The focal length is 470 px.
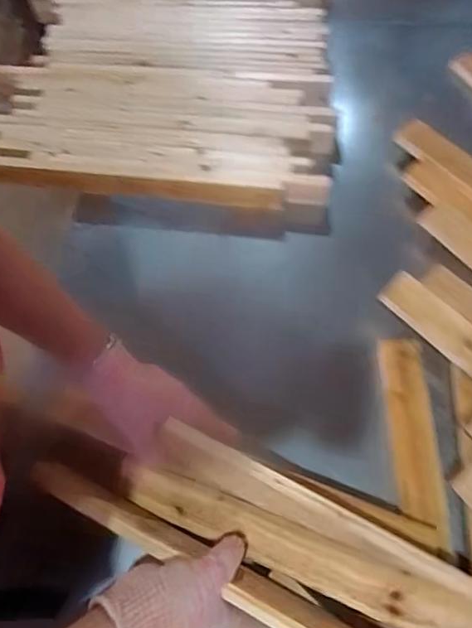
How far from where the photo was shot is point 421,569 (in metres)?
0.43

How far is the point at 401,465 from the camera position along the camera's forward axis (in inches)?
21.63

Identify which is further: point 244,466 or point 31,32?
point 31,32

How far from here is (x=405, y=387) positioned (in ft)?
1.92

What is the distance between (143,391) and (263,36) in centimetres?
72.9

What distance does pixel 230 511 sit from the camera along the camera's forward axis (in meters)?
0.49

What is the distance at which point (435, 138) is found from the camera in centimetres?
74.9

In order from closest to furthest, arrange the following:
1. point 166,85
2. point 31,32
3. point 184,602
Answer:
1. point 184,602
2. point 166,85
3. point 31,32

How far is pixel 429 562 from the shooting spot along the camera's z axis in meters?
0.43

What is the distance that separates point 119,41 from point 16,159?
33.8 cm

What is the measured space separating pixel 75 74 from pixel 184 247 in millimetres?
412

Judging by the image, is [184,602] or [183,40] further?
[183,40]

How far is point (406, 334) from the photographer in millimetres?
621

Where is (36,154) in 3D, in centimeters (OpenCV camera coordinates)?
(-32.0, -25.7, 76.3)

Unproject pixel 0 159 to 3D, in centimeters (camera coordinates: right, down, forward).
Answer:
(-37.4, -24.5, 75.5)

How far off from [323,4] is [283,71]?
0.23m

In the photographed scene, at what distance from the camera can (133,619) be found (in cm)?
39.0

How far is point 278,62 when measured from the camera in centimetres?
84.3

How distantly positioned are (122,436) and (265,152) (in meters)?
0.48

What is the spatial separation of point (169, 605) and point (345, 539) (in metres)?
0.17

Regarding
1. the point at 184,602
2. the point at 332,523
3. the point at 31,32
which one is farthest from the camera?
the point at 31,32

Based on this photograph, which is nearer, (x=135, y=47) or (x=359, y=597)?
(x=359, y=597)

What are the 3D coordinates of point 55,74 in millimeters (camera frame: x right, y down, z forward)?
(-329, -437, 865)
